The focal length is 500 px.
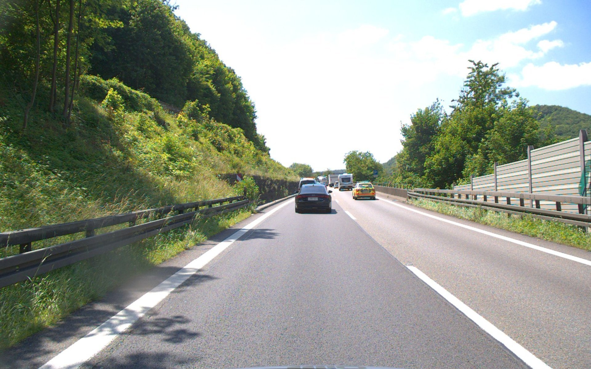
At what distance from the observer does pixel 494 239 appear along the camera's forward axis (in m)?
13.8

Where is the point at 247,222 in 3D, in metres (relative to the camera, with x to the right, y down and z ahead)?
(-2.06, 1.50, 19.33)

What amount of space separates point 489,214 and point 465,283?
12.6 m

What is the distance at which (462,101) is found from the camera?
54.4 m

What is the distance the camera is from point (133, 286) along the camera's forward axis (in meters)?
7.36

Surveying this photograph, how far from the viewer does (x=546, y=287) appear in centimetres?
747

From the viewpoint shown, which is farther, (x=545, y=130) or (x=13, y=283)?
(x=545, y=130)

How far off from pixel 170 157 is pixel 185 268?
580 inches

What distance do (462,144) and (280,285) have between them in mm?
39107

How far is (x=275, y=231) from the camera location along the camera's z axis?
50.8ft

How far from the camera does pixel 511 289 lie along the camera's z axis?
7.33 m

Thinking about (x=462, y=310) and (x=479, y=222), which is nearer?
(x=462, y=310)

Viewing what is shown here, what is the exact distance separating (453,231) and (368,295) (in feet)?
31.3

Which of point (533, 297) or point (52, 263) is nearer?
point (52, 263)

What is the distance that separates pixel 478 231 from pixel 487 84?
4099cm

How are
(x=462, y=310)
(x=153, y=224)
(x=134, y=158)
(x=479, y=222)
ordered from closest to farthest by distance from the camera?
(x=462, y=310), (x=153, y=224), (x=479, y=222), (x=134, y=158)

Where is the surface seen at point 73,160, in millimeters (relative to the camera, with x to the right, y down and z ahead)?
(-7524, -655, 16488)

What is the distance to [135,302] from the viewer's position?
6490 mm

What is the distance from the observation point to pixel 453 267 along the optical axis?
910 cm

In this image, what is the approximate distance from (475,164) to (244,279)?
31686 mm

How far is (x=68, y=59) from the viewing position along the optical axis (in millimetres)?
20264

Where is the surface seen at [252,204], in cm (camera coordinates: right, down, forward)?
(-241, 112, 2492)

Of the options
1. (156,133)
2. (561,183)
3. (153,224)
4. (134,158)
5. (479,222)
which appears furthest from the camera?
(156,133)
